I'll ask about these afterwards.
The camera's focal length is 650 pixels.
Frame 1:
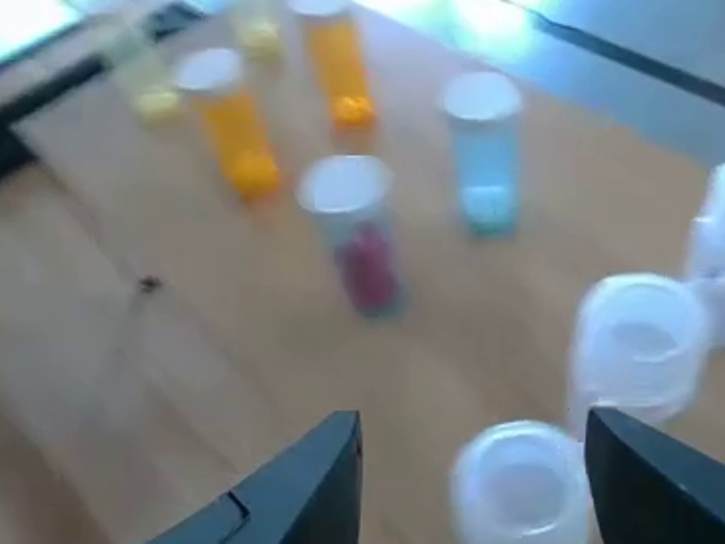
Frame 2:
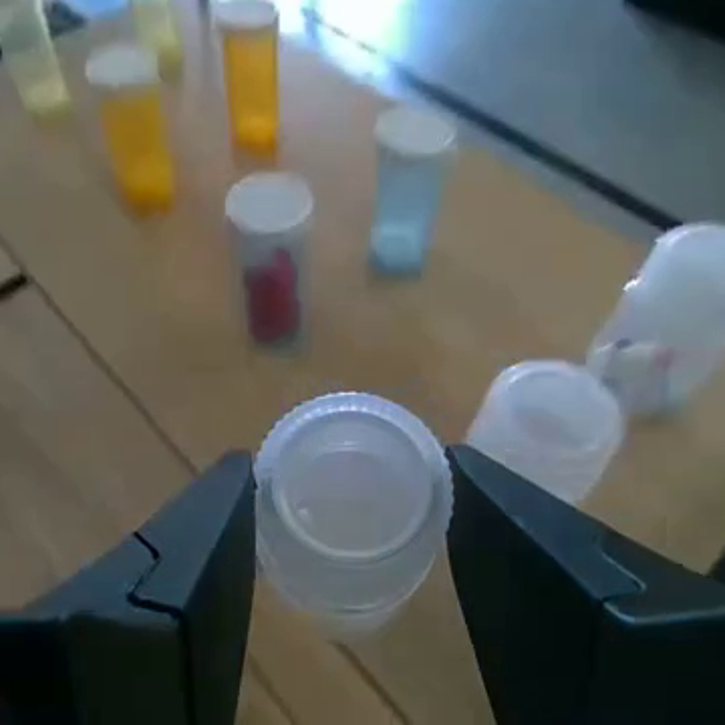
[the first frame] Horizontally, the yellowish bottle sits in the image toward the left.
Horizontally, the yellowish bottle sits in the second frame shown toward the left.
